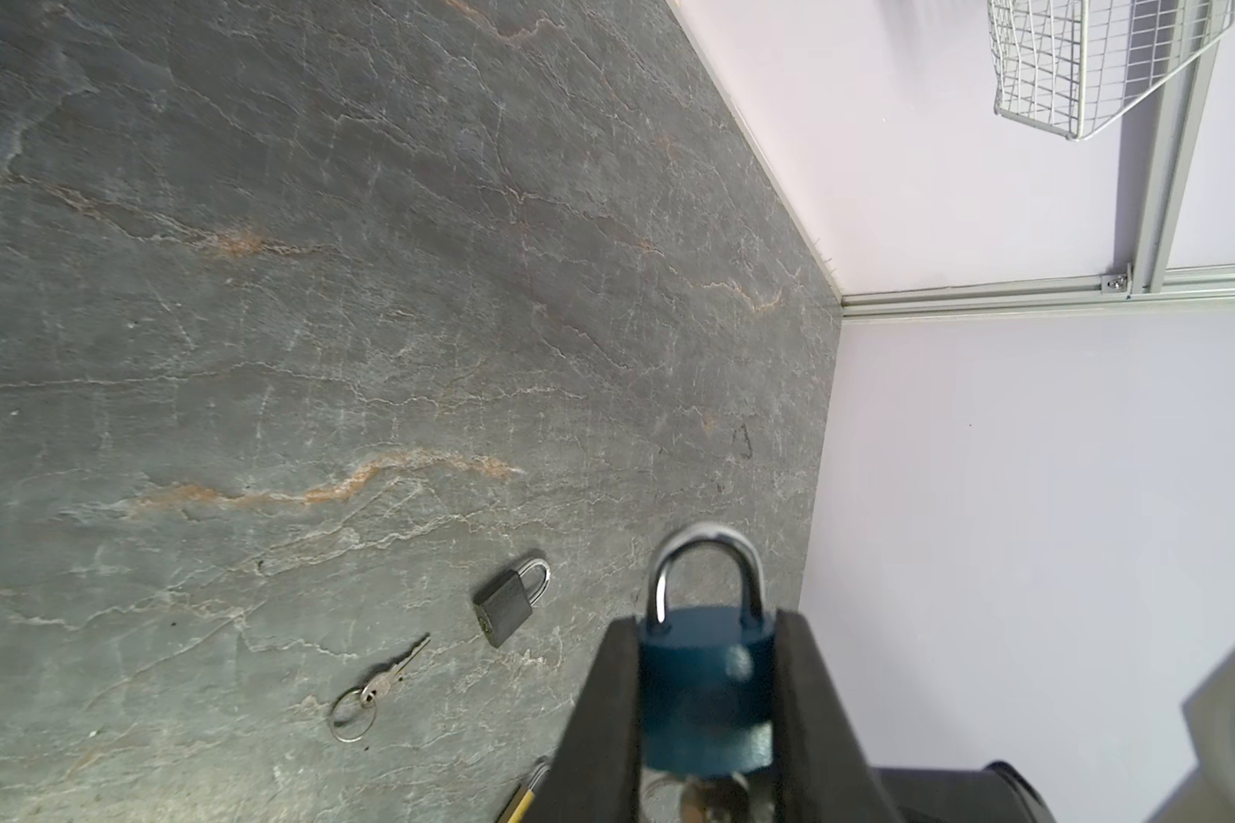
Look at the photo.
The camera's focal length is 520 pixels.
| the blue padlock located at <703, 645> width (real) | 21 mm |
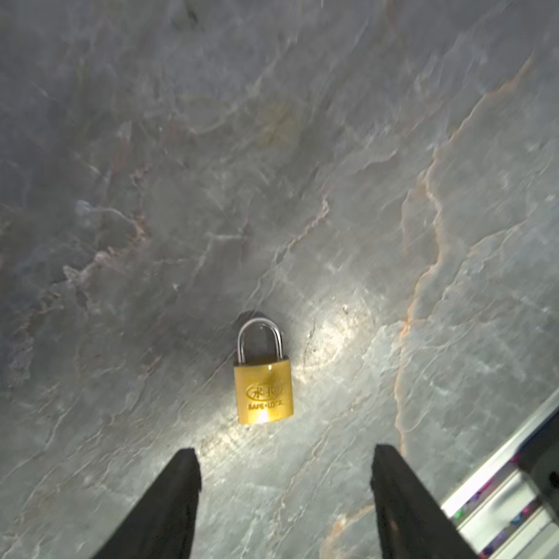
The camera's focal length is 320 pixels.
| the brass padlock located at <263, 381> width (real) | 24 mm |
